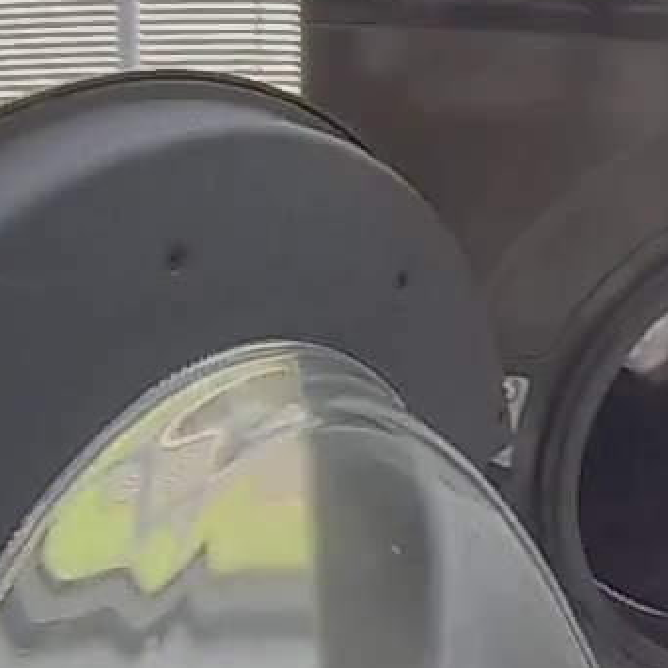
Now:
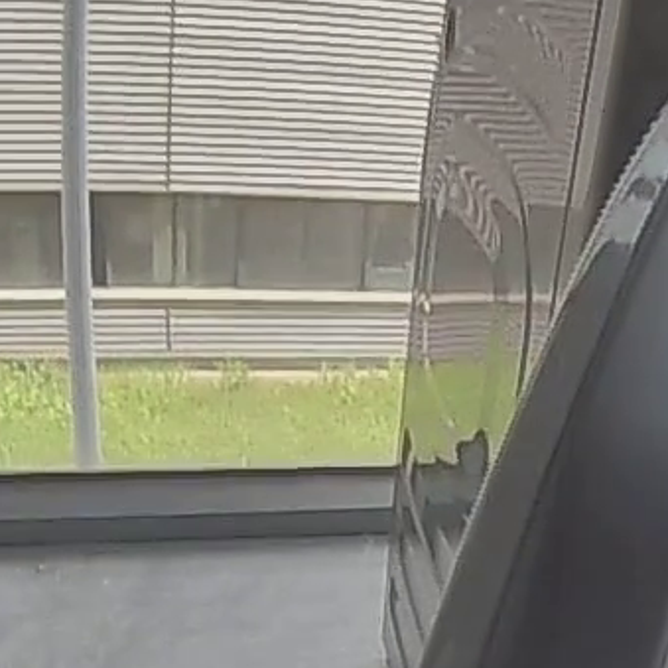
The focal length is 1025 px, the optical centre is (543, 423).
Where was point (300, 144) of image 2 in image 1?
hidden
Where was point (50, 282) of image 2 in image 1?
hidden
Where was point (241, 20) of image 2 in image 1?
hidden
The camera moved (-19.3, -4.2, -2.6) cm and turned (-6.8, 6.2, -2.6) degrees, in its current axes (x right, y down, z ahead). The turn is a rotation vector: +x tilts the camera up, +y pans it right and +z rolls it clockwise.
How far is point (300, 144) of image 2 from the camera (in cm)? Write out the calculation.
In image 1: hidden, so can't triangulate
Depth by eye ≈ 109.7 cm
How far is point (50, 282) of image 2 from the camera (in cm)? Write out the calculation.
In image 1: hidden, so can't triangulate
Depth by eye ≈ 108.2 cm
